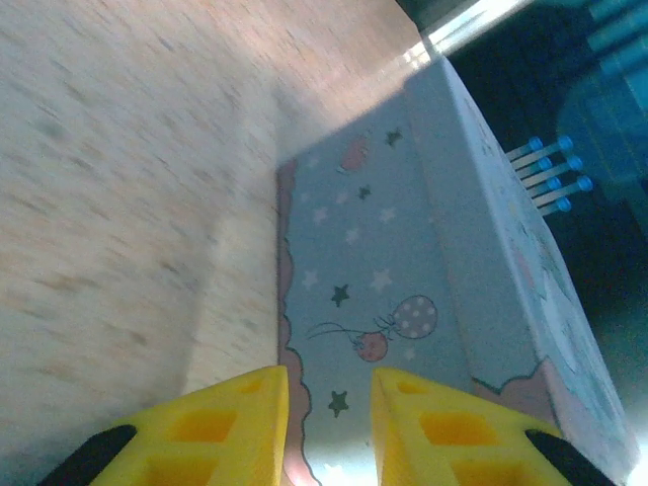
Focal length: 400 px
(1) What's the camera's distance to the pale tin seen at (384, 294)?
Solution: 11.2 centimeters.
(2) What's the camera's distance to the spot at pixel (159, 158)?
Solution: 11.7 centimeters.
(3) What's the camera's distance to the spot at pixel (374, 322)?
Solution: 11.1 centimeters.
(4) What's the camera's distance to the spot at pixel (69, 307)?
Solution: 8.3 centimeters.
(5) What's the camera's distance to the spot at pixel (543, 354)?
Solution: 8.5 centimeters.
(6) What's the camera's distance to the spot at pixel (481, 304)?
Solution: 9.4 centimeters.
